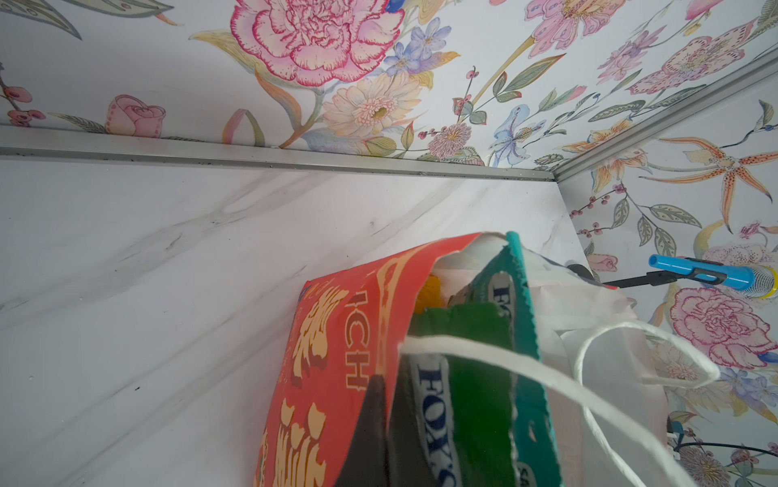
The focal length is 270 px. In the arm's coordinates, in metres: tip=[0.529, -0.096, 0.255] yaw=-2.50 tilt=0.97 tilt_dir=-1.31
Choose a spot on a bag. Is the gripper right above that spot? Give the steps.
Bag: pixel (328, 438)
Going straight down, the gripper lands at: (274, 375)
Offset right in the picture ≈ -0.007 m (measured in the arm's xy plane; from this camera angle, the point appears right of the landing spot)
Offset up in the picture ≈ -0.016 m
Picture right, in the arm's axes = (cos(yaw), sin(yaw)) = (cos(-2.50), sin(-2.50)) = (-0.801, -0.598)
Picture up, in the arm's axes = (-sin(yaw), cos(yaw)) = (0.598, -0.801)
Move = offset right × picture right + offset up × picture up = -0.007 × (-0.801, -0.598) + (-0.016) × (0.598, -0.801) = (-0.004, 0.017) m
Goal = tip + move = (0.529, -0.096) + (-0.004, 0.017) = (0.525, -0.079) m
Length of the move = √((-0.004)² + 0.017²) = 0.017 m
Lined up (within 0.02 m)? 0.017 < 0.02, so yes
